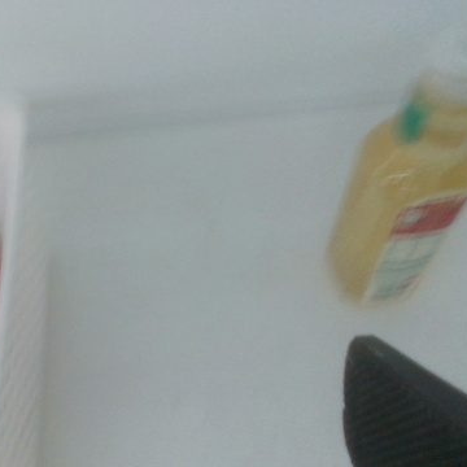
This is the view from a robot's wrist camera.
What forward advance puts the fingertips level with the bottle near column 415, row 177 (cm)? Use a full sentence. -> The approach depth from the fingertips to the bottle near column 415, row 177 is about 22.0 cm.
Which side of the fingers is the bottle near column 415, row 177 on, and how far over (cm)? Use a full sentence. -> With respect to the gripper tips, the lateral displacement of the bottle near column 415, row 177 is 14.7 cm right.
